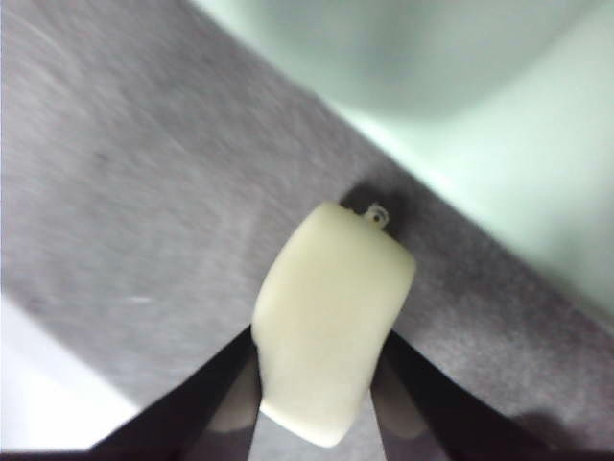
What's the depth of point (597, 248) in this frame? (Unit: cm) No need to be exact. Don't use digits.
Answer:
Eight centimetres.
What's the depth of point (353, 184) in this frame? (Unit: cm) No need to be exact. Don't use digits.
Answer:
Fourteen centimetres.
What's the depth of point (316, 244) in this frame? (Unit: cm) No need to be exact. Don't use digits.
Answer:
Eleven centimetres.
What's the depth of point (597, 350) in this frame? (Unit: cm) No need to be exact. Don't use digits.
Answer:
Thirteen centimetres.
What's the depth of point (404, 295) in this frame? (Unit: cm) No need to be exact. Don't use digits.
Answer:
Eleven centimetres.
What's the depth of point (184, 98) in this frame? (Unit: cm) No need to be exact. Don't use digits.
Answer:
Fifteen centimetres.
Give me the range from the camera to point (507, 52). (Unit: cm) No need to be exact. Don't use digits.
Answer:
Seven centimetres.
I'd like to know the distance between point (316, 244) and point (184, 98). (Unit: cm) No need to be exact. Don't use digits.
Answer:
Eight centimetres.
